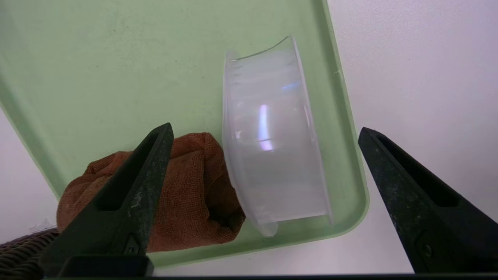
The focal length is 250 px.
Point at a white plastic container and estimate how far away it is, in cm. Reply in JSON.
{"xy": [270, 141], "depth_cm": 10.0}
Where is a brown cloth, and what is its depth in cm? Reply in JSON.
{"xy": [199, 214], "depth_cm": 15.3}
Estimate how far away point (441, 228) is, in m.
0.070
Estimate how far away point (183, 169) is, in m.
0.167
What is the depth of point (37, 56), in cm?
20.1
